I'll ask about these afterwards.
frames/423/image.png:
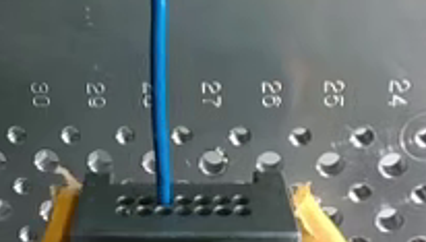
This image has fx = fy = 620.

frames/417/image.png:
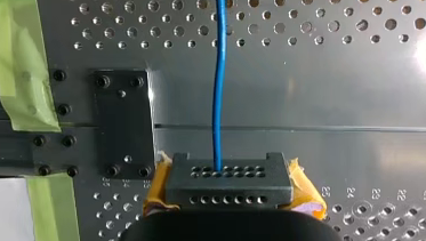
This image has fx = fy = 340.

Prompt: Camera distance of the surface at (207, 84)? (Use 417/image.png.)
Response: 11.3 inches

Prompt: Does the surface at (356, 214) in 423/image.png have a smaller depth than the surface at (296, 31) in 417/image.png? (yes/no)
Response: Yes

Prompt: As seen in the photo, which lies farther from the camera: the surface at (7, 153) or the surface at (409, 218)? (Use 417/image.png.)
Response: The surface at (7, 153)

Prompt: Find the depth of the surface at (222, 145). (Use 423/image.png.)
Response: 8.5 inches

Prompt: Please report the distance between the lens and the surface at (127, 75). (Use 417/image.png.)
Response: 11.6 inches

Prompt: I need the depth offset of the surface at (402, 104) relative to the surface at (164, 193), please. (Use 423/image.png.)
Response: 3.8 inches

